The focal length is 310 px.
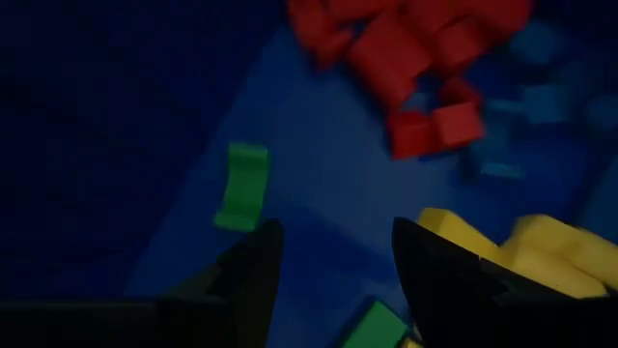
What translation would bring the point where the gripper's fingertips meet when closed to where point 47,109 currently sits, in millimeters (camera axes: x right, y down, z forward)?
(-109, -44, 6)

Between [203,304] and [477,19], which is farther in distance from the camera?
[477,19]

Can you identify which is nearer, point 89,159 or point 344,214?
point 89,159

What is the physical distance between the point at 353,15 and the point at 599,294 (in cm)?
28.5

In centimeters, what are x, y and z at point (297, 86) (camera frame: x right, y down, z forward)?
(-1.2, -8.0, 27.9)

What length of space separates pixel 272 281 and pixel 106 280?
0.181m

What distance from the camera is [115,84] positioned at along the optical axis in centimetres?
14.0

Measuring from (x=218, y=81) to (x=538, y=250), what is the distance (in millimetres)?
267

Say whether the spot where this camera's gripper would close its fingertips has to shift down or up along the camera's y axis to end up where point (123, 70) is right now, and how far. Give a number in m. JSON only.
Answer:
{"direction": "up", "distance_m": 0.067}

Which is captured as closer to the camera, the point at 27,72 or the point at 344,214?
the point at 27,72

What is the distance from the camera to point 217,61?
21.3 centimetres

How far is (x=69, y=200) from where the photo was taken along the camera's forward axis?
145mm

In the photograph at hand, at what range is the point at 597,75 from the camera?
0.841 feet

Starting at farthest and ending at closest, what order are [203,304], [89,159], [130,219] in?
[130,219] > [89,159] > [203,304]

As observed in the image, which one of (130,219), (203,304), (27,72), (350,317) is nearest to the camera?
(203,304)

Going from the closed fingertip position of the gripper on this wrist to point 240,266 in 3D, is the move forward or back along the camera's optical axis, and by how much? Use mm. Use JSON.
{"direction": "back", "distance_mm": 41}

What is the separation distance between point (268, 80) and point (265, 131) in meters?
0.048

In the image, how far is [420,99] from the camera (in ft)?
0.901

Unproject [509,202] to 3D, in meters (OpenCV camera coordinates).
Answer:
(0.164, 0.021, 0.257)

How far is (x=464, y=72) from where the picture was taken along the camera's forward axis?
0.896ft

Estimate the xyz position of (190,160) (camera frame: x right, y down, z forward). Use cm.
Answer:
(-9.5, -1.2, 24.6)

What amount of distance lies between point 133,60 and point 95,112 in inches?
1.17

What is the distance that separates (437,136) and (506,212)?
0.280ft

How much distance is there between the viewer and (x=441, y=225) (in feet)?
0.771

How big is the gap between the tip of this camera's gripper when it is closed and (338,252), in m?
0.148

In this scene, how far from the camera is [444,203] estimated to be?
258 mm

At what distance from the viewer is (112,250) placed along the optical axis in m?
0.200
